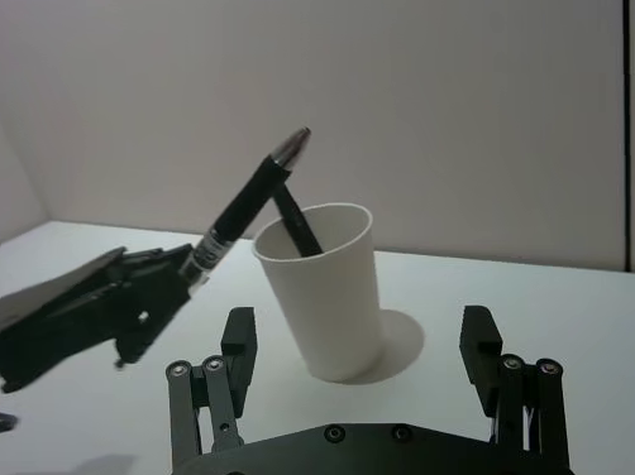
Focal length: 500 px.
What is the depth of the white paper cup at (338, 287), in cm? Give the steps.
Physical span ~ 7.1 cm
Edges: (283, 313), (375, 270)
Span in the image = sqrt((375 - 283)**2 + (313 - 270)**2) = 102 px
Depth = focal length * physical span / span in the image = 500 * 7.1 / 102 = 34.8 cm
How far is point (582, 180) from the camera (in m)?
0.41
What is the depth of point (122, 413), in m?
0.40
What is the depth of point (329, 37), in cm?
47.1
